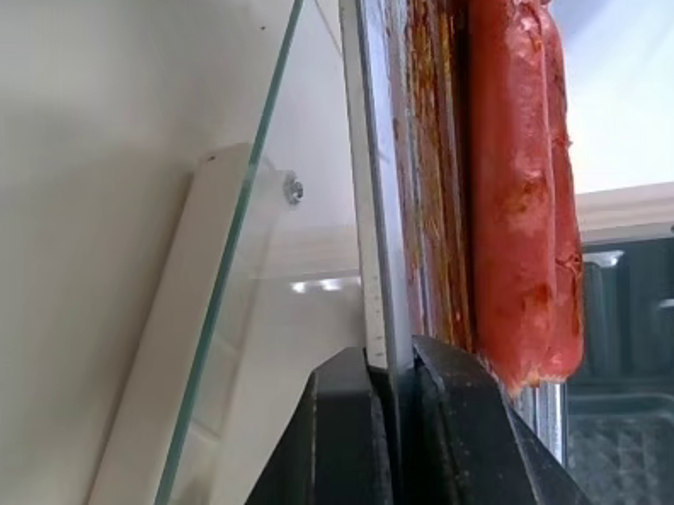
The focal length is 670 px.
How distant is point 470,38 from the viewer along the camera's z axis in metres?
0.15

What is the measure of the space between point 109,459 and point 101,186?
80 mm

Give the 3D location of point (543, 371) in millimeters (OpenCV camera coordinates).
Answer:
(45, 26, 143)

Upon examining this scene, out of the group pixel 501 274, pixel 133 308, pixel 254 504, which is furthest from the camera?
pixel 133 308

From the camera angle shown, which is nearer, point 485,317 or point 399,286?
point 399,286

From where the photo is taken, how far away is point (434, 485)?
65 millimetres

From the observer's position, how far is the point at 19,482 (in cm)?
15.9

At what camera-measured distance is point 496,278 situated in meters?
0.13

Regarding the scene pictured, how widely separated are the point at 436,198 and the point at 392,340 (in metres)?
0.05

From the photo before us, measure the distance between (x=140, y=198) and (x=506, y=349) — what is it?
0.439ft

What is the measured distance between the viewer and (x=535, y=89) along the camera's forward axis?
0.465 feet

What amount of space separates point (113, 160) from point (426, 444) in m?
0.17

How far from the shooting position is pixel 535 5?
0.15 m

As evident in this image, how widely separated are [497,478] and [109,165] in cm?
17.5

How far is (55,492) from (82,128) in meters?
0.10

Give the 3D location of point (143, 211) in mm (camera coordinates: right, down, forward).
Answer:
(-62, -13, 218)

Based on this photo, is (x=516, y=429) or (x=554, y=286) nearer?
(x=516, y=429)

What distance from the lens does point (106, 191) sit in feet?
0.67

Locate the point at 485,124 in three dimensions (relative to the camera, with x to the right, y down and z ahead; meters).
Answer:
(0.031, -0.026, 0.141)

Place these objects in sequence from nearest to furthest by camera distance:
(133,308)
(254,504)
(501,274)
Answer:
(254,504) < (501,274) < (133,308)

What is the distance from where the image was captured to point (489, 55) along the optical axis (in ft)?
0.47

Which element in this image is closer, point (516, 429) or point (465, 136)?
point (516, 429)

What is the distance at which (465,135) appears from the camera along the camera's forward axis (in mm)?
143
